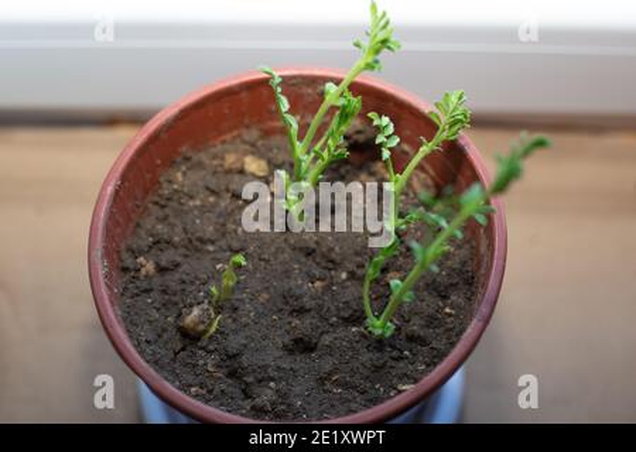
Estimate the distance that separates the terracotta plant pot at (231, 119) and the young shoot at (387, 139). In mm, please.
61 mm.
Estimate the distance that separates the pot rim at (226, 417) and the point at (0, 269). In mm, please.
196 mm.
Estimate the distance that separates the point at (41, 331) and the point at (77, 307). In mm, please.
18 mm.
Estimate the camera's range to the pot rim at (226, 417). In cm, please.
38.7 cm.
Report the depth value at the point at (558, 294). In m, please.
0.541 m.
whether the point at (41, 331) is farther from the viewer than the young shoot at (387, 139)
Yes.
